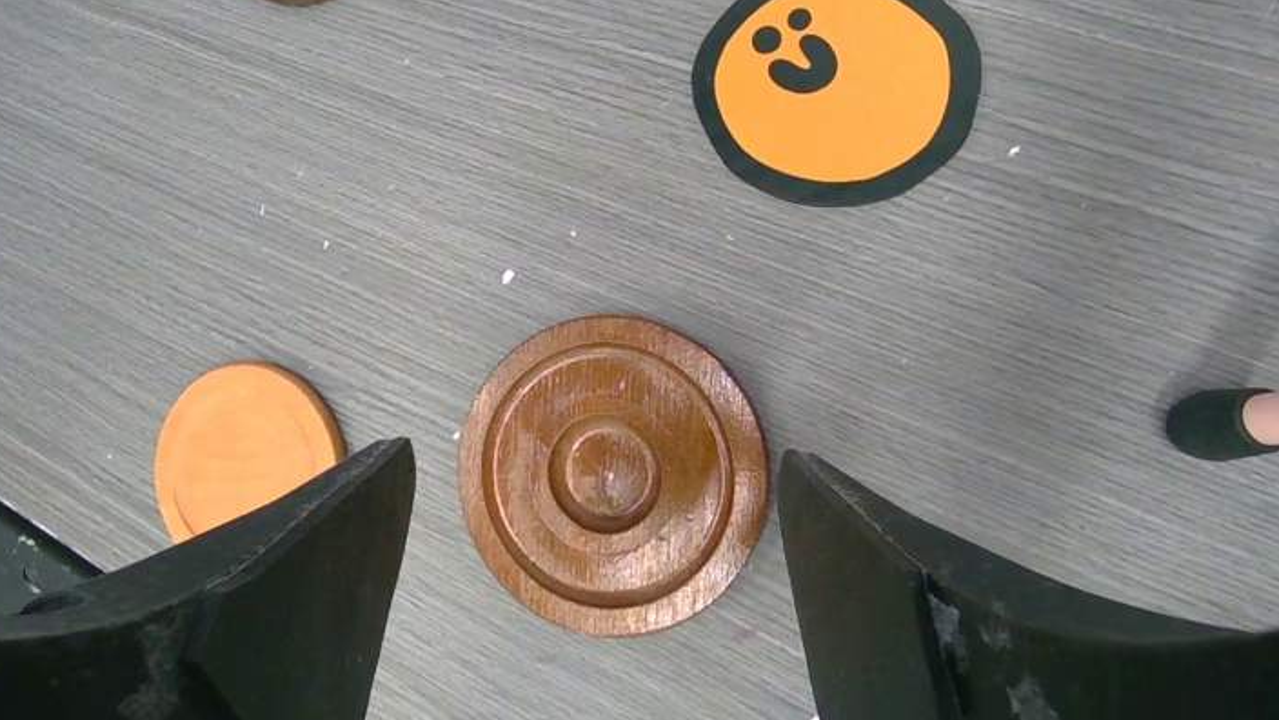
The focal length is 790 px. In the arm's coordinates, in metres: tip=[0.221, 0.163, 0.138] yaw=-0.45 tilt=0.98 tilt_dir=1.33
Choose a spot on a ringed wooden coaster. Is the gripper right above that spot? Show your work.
Ringed wooden coaster: at (613, 444)
Spot straight below the gripper: (698, 448)
Gap right in the picture ≈ -0.030 m
Gap up in the picture ≈ 0.001 m
Picture right, in the arm's axes = (cos(yaw), sin(yaw)) = (cos(-0.45), sin(-0.45)) = (0.900, -0.435)
Picture up, in the arm's axes = (-sin(yaw), cos(yaw)) = (0.435, 0.900)
Move = gap right * picture right + gap up * picture up = -0.030 * (0.900, -0.435) + 0.001 * (0.435, 0.900) = (-0.027, 0.014) m
New position = tip + move = (0.221, 0.163) + (-0.027, 0.014) = (0.194, 0.177) m
Distance to move = sqrt((-0.027)^2 + 0.014^2) = 0.030 m
Lined up (within 0.02 m)? 0.030 >= 0.02, so no
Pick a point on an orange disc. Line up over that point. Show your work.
Orange disc: at (249, 442)
Spot straight below the gripper: (698, 448)
Gap right in the picture ≈ -0.182 m
Gap up in the picture ≈ 0.001 m
Picture right, in the arm's axes = (cos(yaw), sin(yaw)) = (cos(-0.45), sin(-0.45)) = (0.900, -0.435)
Picture up, in the arm's axes = (-sin(yaw), cos(yaw)) = (0.435, 0.900)
Move = gap right * picture right + gap up * picture up = -0.182 * (0.900, -0.435) + 0.001 * (0.435, 0.900) = (-0.163, 0.080) m
New position = tip + move = (0.221, 0.163) + (-0.163, 0.080) = (0.058, 0.243) m
Distance to move = sqrt((-0.163)^2 + 0.080^2) = 0.182 m
Lined up before moving (within 0.02 m)? 0.182 >= 0.02, so no
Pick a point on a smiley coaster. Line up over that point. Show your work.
Smiley coaster: at (838, 60)
Spot straight below the gripper: (698, 448)
Gap right in the picture ≈ 0.047 m
Gap up in the picture ≈ 0.127 m
Picture right, in the arm's axes = (cos(yaw), sin(yaw)) = (cos(-0.45), sin(-0.45)) = (0.900, -0.435)
Picture up, in the arm's axes = (-sin(yaw), cos(yaw)) = (0.435, 0.900)
Move = gap right * picture right + gap up * picture up = 0.047 * (0.900, -0.435) + 0.127 * (0.435, 0.900) = (0.098, 0.094) m
New position = tip + move = (0.221, 0.163) + (0.098, 0.094) = (0.319, 0.257) m
Distance to move = sqrt(0.098^2 + 0.094^2) = 0.136 m
Lined up before moving (within 0.02 m)? 0.136 >= 0.02, so no
